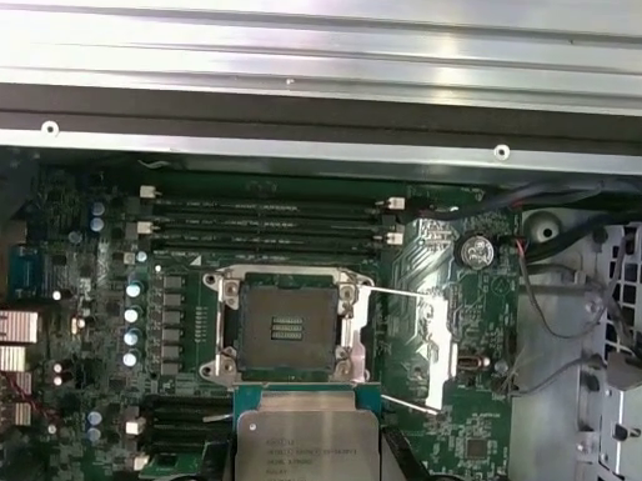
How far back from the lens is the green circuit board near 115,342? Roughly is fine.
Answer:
It's roughly 0.29 m from the lens.
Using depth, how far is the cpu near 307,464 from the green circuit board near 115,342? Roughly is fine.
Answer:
I get 0.19 m.
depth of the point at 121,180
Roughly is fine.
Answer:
Estimated at 0.29 m.
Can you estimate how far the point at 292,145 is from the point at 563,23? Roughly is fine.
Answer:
Just about 0.28 m.
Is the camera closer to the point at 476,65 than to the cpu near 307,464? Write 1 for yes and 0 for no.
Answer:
0
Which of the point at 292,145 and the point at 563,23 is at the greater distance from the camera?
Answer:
That would be the point at 563,23.
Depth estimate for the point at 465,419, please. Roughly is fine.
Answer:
0.31 m.
